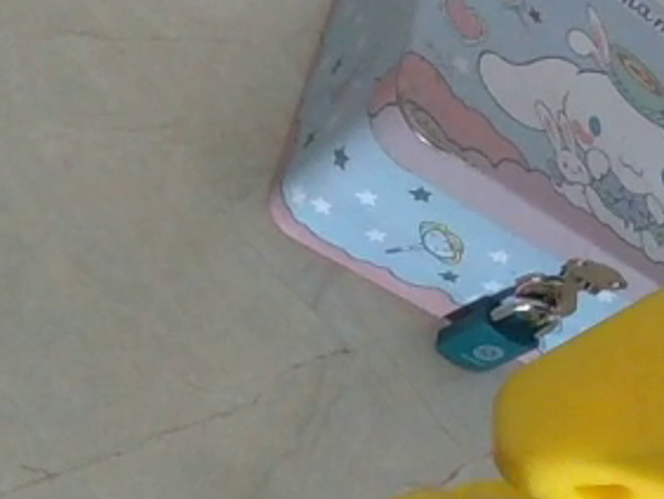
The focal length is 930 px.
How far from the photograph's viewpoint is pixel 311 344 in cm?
29.0

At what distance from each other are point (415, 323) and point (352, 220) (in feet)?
0.170

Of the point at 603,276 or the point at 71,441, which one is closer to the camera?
the point at 71,441

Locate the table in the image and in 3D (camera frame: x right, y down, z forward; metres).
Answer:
(1, 102), at (-0.089, -0.041, 0.264)

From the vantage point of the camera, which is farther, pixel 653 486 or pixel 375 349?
pixel 375 349

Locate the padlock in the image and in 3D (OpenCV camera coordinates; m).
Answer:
(483,330), at (0.050, 0.026, 0.299)

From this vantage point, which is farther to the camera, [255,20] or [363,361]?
[255,20]

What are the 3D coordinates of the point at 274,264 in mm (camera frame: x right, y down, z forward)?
(-17, 4, 293)

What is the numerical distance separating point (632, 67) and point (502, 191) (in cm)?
9.5

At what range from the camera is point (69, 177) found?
0.267 meters

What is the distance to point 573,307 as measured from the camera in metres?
0.294

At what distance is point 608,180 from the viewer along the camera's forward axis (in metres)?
0.279

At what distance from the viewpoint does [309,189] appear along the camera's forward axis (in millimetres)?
281

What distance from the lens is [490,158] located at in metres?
0.251

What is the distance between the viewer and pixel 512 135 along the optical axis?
10.24 inches

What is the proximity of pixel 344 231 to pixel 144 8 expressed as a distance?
0.318ft

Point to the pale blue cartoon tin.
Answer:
[514, 102]

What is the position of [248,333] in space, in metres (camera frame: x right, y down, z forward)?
(-0.024, 0.024, 0.280)

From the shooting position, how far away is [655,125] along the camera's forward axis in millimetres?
305

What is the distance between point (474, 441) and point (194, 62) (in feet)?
0.510
